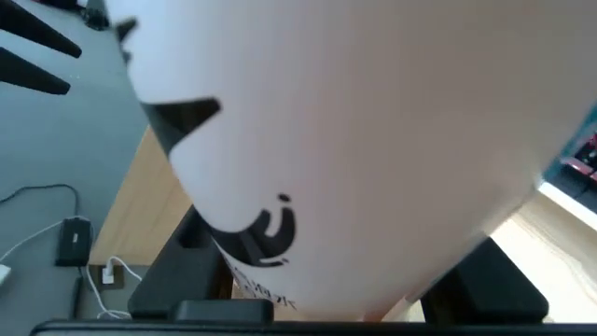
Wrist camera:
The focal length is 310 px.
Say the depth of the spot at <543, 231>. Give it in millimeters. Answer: approx. 546 mm
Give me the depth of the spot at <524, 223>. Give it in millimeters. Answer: approx. 570 mm
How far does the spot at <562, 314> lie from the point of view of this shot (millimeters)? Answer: approx. 500 mm
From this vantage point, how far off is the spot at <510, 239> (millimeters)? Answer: approx. 581 mm
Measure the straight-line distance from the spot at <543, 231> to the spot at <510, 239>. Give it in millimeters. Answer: approx. 55 mm
